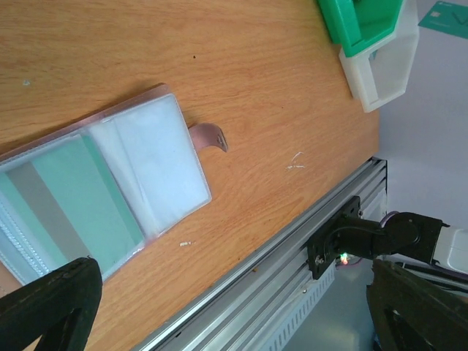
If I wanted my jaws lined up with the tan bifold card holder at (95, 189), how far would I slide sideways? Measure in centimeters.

8.8 cm to the left

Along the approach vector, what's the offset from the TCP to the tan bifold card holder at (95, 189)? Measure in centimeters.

8.5 cm

